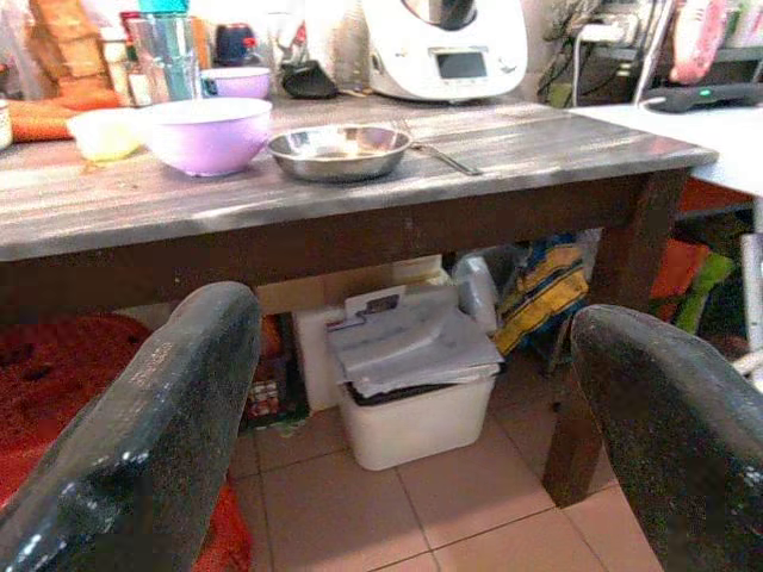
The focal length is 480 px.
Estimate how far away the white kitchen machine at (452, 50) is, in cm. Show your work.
Physical span ≈ 28.6 cm
Edges: (370, 50), (526, 50)
Span in the image = 526 - 370 = 156 px
Distance = focal length × physical span / span in the image = 480 × 28.6 / 156 = 88.0 cm
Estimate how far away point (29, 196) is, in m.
0.471
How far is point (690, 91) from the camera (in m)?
0.788
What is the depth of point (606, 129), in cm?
67.9
